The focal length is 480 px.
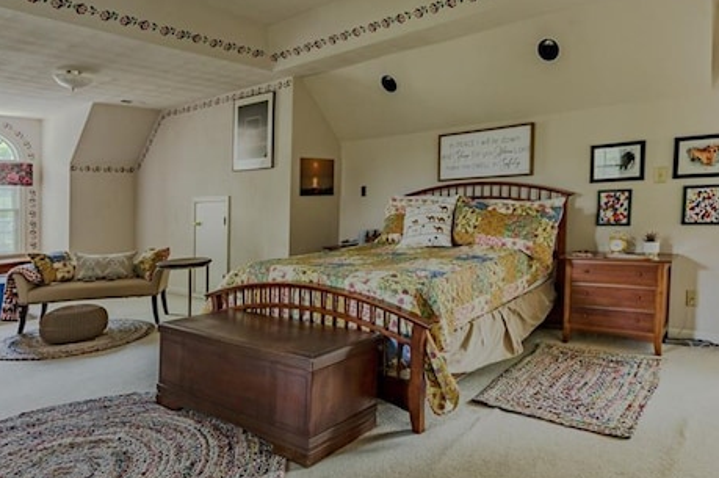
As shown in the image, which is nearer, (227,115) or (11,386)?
(11,386)

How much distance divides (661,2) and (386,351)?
118 inches

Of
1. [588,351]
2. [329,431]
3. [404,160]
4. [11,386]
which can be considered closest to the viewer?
[329,431]

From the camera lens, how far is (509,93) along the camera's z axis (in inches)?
168

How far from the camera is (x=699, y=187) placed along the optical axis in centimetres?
363

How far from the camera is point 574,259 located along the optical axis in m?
3.66

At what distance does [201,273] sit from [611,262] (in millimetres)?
4556

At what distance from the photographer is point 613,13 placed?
3406mm

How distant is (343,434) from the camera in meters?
2.18

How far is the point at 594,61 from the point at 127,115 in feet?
18.3

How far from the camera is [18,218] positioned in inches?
276

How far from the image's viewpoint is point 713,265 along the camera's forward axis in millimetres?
3621

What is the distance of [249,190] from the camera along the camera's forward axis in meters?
5.47

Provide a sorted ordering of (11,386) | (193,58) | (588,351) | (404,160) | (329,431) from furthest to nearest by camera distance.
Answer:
(404,160) → (193,58) → (588,351) → (11,386) → (329,431)

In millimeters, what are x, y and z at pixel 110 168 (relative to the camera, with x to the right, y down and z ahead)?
(-3507, -998, 6906)

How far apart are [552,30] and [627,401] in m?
2.69

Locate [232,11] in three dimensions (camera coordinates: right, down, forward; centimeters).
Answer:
(-112, -201, 427)

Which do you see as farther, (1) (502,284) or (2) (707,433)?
(1) (502,284)

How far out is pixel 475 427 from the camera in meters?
2.38

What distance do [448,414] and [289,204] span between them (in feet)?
10.1

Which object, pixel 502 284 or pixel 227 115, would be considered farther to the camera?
pixel 227 115

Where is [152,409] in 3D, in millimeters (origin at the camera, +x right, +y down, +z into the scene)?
(-1086, 897, 2599)

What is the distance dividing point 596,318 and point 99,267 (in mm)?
4195
